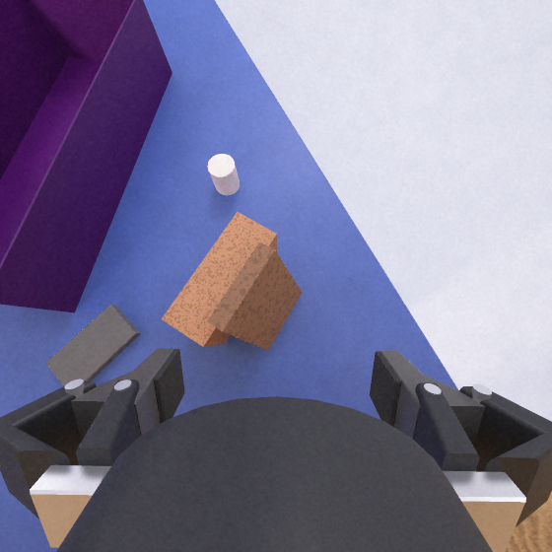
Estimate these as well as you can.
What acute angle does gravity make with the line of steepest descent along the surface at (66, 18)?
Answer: 0 deg
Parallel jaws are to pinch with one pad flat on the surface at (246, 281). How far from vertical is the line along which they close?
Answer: 20 deg
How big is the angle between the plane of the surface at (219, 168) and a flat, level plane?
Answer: 0 deg
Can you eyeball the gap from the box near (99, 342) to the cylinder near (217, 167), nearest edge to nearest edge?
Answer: 17 cm
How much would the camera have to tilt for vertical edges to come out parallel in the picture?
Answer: 76 deg
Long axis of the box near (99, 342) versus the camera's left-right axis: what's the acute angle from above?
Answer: 46 deg
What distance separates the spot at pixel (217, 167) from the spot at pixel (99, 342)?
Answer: 21 cm
